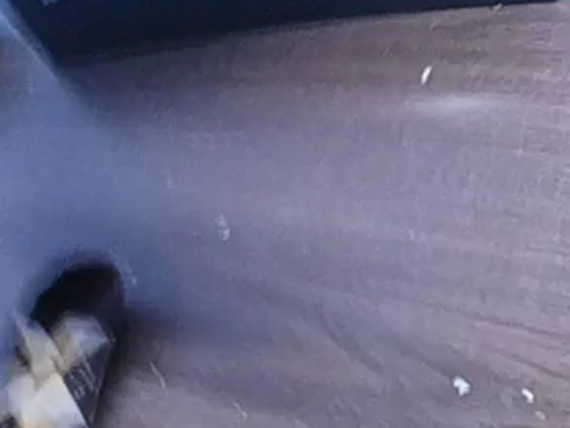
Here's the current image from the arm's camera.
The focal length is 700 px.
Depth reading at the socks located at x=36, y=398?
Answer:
I'd say 26.7 cm.
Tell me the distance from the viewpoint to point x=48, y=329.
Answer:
I'd say 28.6 cm.
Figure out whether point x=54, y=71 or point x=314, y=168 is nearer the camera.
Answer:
I'd say point x=314, y=168.
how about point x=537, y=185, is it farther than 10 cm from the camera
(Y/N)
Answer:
Y
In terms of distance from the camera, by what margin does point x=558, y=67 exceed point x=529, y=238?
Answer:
About 4.4 cm.
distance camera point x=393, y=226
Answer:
Looks like 26.2 cm.
